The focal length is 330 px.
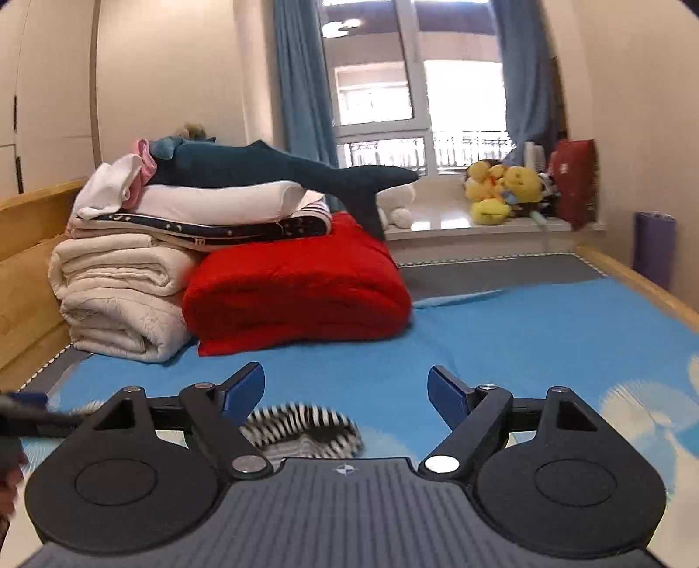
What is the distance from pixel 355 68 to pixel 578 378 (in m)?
2.065

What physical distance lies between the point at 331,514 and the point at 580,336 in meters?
0.862

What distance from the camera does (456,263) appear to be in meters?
1.215

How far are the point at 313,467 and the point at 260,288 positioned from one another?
2.385ft

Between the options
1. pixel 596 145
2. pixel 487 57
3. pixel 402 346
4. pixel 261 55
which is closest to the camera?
pixel 402 346

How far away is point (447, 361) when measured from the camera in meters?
0.703

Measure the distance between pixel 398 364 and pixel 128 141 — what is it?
4.973 feet

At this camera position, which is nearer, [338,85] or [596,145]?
[596,145]

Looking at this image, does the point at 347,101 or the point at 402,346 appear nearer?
the point at 402,346

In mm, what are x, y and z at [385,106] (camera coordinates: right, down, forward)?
(241, -1192, 1825)

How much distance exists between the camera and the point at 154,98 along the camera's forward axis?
3.638 feet

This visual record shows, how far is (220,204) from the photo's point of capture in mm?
823

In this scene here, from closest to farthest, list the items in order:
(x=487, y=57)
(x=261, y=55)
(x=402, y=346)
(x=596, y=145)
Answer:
(x=402, y=346) < (x=596, y=145) < (x=261, y=55) < (x=487, y=57)

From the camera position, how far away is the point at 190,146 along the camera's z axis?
0.889 m

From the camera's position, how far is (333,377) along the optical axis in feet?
2.346

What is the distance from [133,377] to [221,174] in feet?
2.123

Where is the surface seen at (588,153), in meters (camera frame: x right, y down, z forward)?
(1.010, -0.592, 1.001)

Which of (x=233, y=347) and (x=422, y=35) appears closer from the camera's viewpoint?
(x=233, y=347)

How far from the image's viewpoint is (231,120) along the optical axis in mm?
1155

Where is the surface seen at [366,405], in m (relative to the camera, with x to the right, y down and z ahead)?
(0.036, 0.218, 0.615)

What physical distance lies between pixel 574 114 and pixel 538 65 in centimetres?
48.9

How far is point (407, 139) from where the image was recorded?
1.867 metres

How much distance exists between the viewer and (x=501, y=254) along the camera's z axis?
4.004ft
